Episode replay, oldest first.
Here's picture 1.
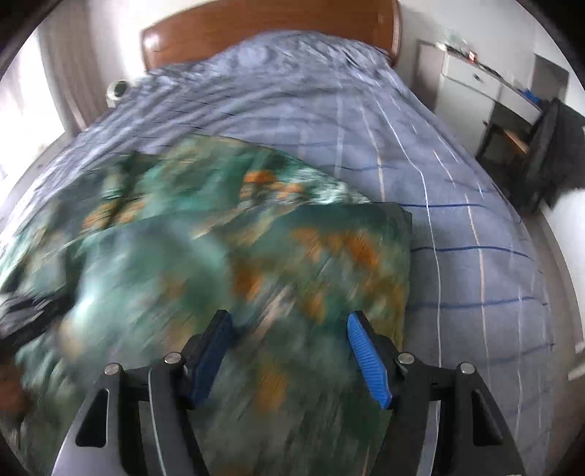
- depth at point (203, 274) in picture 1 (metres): 0.125
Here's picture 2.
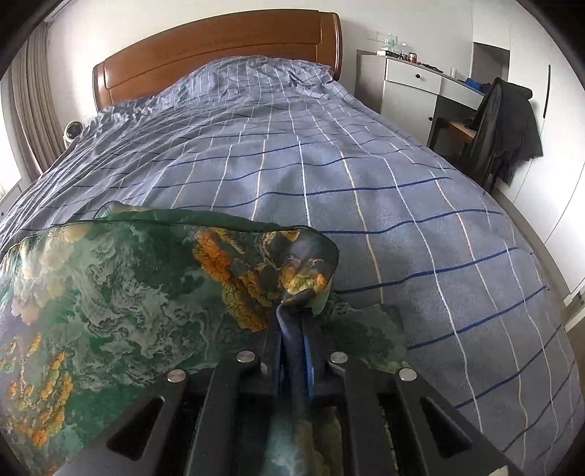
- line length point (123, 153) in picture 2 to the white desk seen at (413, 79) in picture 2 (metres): 1.420
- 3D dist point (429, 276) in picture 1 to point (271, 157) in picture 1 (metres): 0.182
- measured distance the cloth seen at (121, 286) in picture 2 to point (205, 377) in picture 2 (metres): 0.060
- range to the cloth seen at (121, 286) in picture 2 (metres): 0.083
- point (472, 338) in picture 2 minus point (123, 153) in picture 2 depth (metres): -0.290
